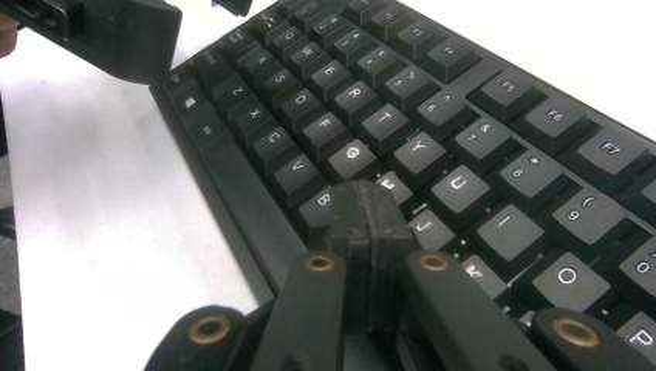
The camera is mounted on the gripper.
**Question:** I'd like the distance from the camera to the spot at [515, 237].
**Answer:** 0.094 m

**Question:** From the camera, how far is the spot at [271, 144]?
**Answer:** 0.135 m

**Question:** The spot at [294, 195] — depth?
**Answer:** 0.120 m

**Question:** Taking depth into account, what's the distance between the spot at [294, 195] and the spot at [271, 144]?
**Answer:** 0.027 m

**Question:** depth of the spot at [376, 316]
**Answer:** 0.076 m

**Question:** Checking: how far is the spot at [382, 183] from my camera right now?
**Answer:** 0.114 m

